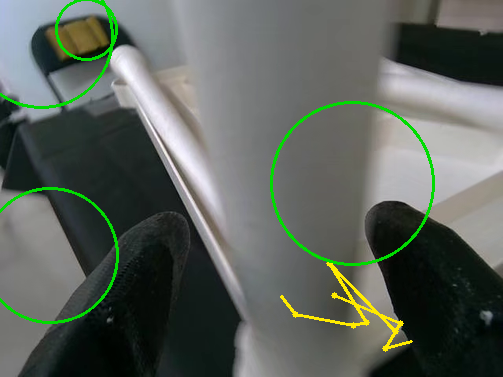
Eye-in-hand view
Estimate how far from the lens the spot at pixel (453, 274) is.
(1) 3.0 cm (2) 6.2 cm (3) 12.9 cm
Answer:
2
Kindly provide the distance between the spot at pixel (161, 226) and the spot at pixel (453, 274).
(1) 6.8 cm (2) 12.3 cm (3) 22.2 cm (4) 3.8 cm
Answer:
1
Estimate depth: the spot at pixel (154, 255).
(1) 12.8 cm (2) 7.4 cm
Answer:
2
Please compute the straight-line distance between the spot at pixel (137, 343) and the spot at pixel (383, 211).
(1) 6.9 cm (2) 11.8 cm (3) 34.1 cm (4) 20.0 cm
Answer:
1
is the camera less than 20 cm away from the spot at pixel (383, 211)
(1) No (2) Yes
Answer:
2
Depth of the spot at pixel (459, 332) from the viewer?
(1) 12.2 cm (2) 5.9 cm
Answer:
2
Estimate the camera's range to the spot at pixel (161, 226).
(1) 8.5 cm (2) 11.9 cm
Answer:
1
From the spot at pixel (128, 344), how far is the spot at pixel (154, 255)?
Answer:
1.9 cm.
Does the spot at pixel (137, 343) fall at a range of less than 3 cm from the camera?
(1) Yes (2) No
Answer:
2
